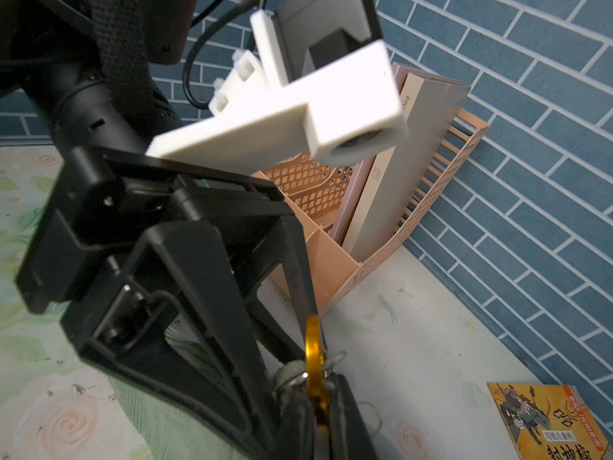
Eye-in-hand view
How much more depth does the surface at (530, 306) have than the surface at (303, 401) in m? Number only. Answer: 0.400
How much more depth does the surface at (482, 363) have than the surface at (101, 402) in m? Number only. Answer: 0.190
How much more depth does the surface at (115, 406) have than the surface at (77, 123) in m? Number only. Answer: 0.141
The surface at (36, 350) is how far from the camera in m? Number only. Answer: 0.271
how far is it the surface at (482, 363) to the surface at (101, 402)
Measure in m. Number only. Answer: 0.558
